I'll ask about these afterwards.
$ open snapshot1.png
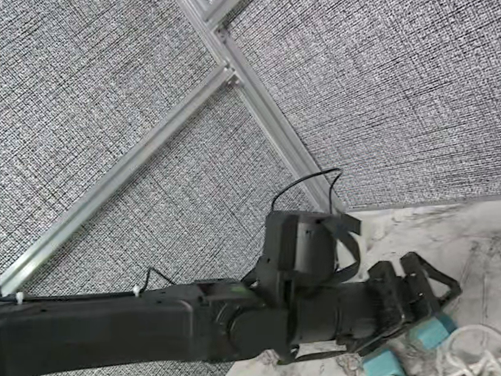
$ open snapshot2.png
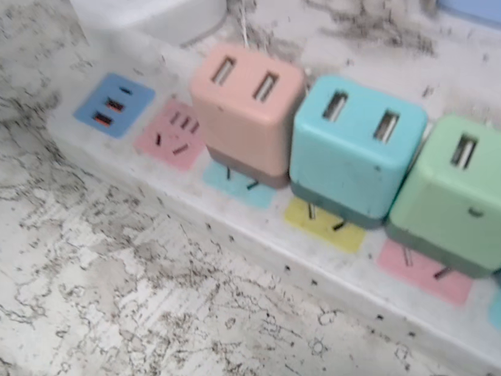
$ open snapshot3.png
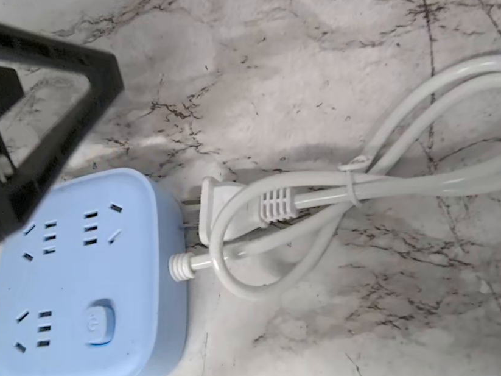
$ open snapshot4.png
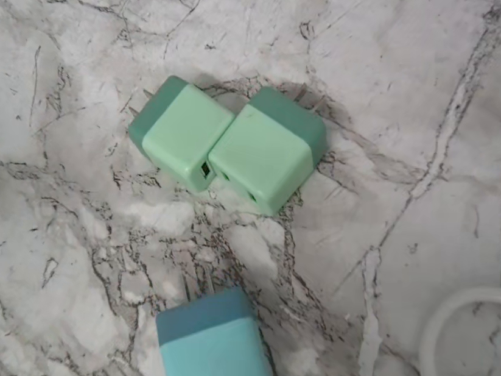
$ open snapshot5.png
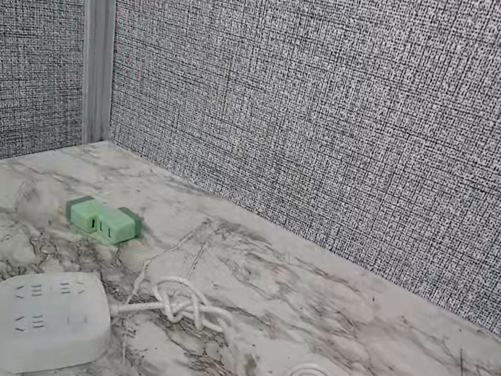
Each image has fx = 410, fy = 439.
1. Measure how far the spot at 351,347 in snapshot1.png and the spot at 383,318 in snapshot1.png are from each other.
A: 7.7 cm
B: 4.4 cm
B
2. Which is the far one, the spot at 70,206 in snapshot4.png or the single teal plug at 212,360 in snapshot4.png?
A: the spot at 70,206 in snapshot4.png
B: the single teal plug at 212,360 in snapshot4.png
A
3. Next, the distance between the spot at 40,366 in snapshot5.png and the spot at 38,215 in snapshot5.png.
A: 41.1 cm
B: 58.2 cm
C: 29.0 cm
C
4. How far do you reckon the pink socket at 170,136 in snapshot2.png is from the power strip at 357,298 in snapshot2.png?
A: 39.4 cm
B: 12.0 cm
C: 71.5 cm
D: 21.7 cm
B
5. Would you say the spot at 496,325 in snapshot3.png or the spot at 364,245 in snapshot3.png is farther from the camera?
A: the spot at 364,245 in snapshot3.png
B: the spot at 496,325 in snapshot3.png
A
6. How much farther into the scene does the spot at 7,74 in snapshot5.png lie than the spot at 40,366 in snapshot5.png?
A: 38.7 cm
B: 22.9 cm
A
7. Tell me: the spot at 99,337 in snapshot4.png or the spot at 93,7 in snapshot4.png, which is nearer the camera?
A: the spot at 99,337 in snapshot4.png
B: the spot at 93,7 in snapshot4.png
A
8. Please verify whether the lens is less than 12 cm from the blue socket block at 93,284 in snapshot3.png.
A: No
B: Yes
A
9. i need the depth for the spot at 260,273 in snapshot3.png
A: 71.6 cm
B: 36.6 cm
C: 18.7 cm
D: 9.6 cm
C
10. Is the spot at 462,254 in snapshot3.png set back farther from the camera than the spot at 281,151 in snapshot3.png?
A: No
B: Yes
A
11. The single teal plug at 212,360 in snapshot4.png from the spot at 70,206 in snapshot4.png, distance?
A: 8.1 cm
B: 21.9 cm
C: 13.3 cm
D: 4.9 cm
C
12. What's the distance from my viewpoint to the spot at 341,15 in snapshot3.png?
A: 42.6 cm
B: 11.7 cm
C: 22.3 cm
C
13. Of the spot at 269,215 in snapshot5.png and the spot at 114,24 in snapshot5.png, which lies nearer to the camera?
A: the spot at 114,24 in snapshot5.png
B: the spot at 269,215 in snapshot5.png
B
